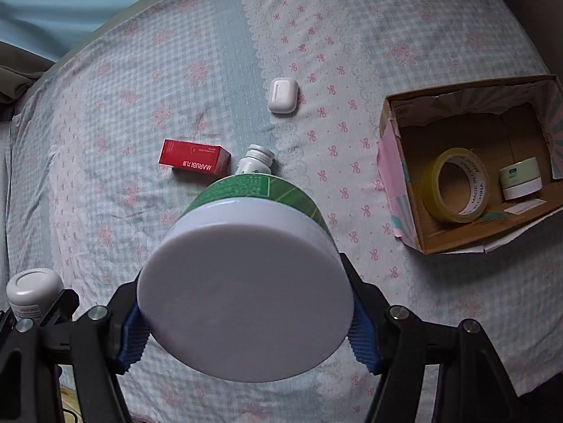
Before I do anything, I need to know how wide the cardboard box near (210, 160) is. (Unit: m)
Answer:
0.042 m
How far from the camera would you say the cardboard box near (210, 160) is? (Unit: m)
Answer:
0.393 m
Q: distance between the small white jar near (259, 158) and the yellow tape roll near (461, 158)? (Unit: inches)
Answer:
11.1 in
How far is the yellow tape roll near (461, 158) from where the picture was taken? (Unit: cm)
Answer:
27.3 cm
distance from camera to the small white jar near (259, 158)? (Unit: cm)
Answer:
37.4 cm
